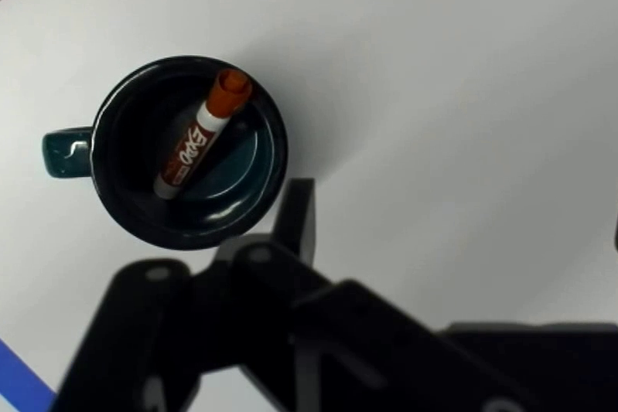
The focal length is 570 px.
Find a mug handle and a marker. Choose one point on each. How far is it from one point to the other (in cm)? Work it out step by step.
Mug handle: pixel (69, 153), depth ≈ 30.4 cm
Marker: pixel (200, 137), depth ≈ 31.7 cm
Gap across the image ≈ 6.7 cm
Depth gap = 31.7 − 30.4 = 1.3 cm
Distance = √(gap across the image² + depth gap²) = √(6.7² + 1.3²) = 6.8 cm
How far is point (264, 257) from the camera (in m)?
0.114
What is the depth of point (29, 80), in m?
0.365
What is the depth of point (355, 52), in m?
0.414
